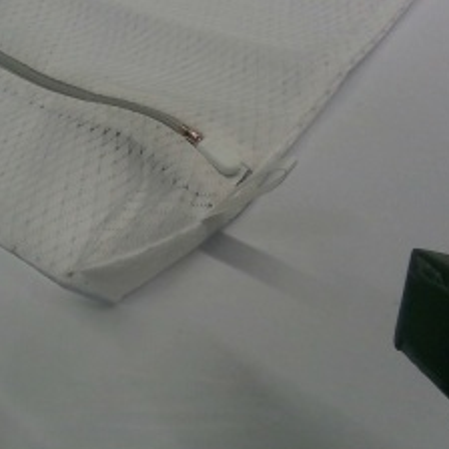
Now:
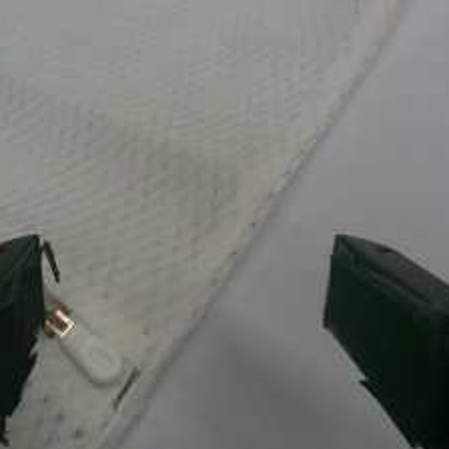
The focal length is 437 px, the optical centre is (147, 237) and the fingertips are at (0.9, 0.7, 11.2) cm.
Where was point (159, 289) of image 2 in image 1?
[261, 126]
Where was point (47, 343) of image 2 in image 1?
[185, 150]
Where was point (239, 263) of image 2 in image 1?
[319, 115]
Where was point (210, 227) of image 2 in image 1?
[295, 93]
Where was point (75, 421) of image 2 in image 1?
[211, 189]
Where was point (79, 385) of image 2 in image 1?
[212, 170]
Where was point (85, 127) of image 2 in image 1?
[195, 41]
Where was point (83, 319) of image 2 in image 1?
[209, 138]
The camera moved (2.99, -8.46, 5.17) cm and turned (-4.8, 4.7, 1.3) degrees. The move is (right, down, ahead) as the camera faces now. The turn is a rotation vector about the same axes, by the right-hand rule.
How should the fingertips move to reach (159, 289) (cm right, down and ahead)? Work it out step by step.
Same point in image 1: (261, 126)
Lens distortion: small
With the camera's turn undone = (261, 126) rotated by (4.8, -4.7, -1.3) degrees = (223, 86)
Disparity in y = 86 − 289 = -203 px
Pixels from centre = 86 − 237 = -151 px
Depth = (focal length × move down − pixels from centre × move ahead) ÷ disparity = (437 × (-8.46) − (-151) × 5.17) ÷ (-203) = (-3697.02 − (-780.67)) ÷ (-203) = -2916.35 ÷ (-203) = 14.4 cm
Right of the camera = (x − centre x) × depth ÷ focal length = (159 − 147) × 14.4 ÷ 437 = 0.4 cm
Down from the camera = (y − centre y) × depth ÷ focal length = (289 − 237) × 14.4 ÷ 437 = 1.7 cm
Offset = (right, down, depth) − fingertips = (0.4, 1.7, 14.4) − (0.9, 0.7, 11.2) = (-0.5, 1.0, 3.2) cm
Between the fingers? no
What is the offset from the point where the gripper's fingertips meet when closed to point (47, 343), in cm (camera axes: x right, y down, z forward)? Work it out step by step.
Same point in image 1: (185, 150)
Lens distortion: small
With the camera's turn undone = (185, 150) rotated by (4.8, -4.7, -1.3) degrees = (147, 111)
Disparity in y = 111 − 343 = -232 px
Pixels from centre = 111 − 237 = -126 px
Depth = (focal length × move down − pixels from centre × move ahead) ÷ disparity = (437 × (-8.46) − (-126) × 5.17) ÷ (-232) = (-3697.02 − (-651.42)) ÷ (-232) = -3045.6 ÷ (-232) = 13.1 cm
Right of the camera = (x − centre x) × depth ÷ focal length = (47 − 147) × 13.1 ÷ 437 = -3.0 cm
Down from the camera = (y − centre y) × depth ÷ focal length = (343 − 237) × 13.1 ÷ 437 = 3.2 cm
Offset = (right, down, depth) − fingertips = (-3.0, 3.2, 13.1) − (0.9, 0.7, 11.2) = (-3.9, 2.5, 1.9) cm
Between the fingers? no
